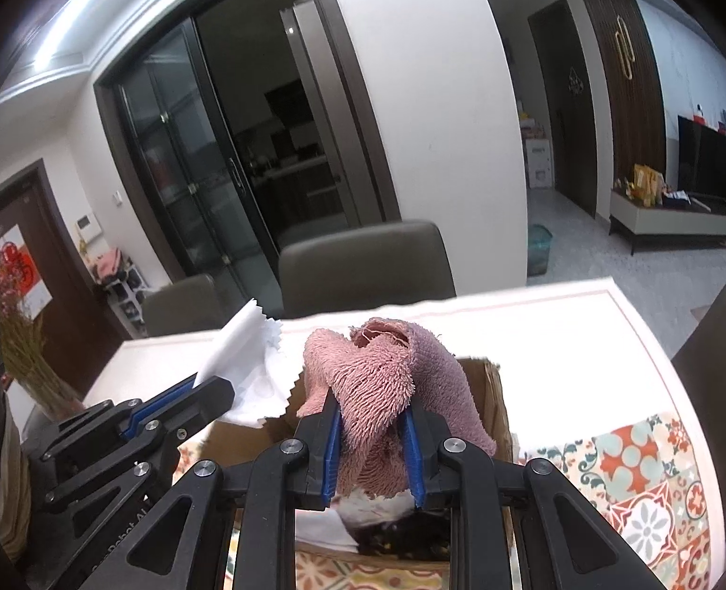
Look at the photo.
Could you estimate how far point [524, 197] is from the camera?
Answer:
113 cm
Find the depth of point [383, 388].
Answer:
10 cm
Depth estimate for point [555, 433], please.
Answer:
25 cm
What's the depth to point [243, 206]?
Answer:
144 cm
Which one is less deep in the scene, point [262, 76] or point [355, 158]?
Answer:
point [355, 158]
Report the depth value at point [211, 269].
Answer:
177 cm
